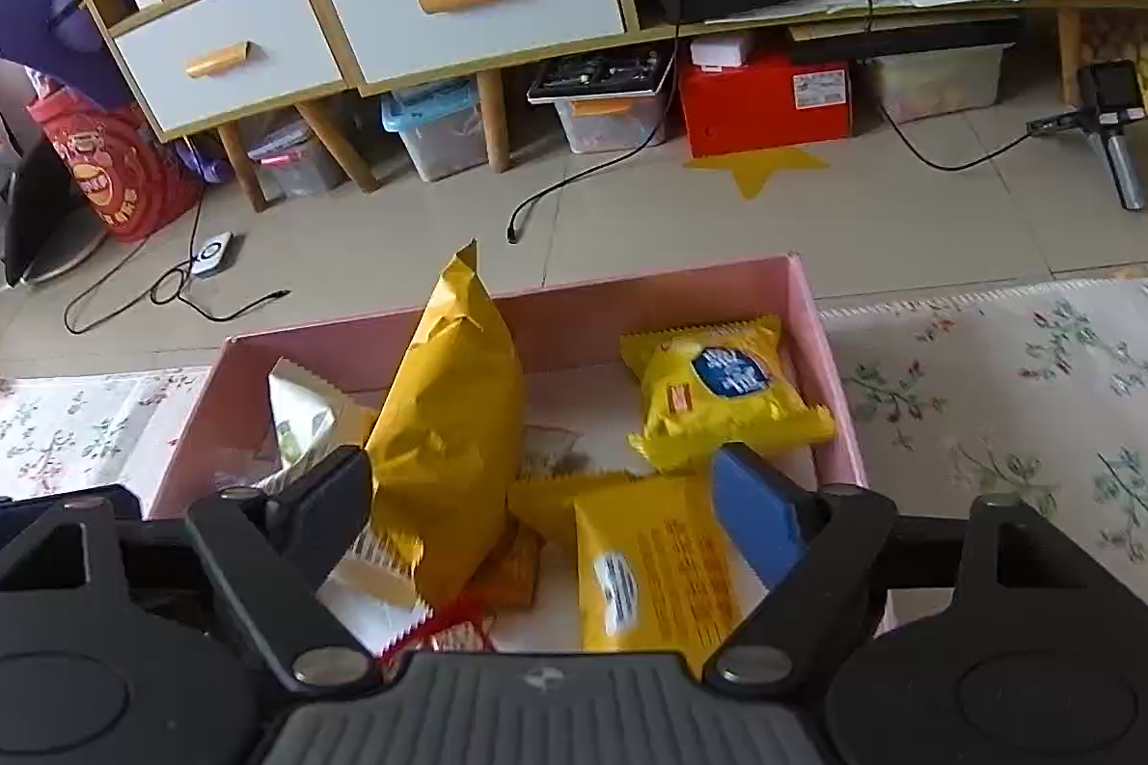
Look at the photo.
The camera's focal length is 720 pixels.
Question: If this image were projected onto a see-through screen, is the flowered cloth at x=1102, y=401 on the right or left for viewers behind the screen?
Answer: left

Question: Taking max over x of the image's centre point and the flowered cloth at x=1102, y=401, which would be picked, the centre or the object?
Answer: the object

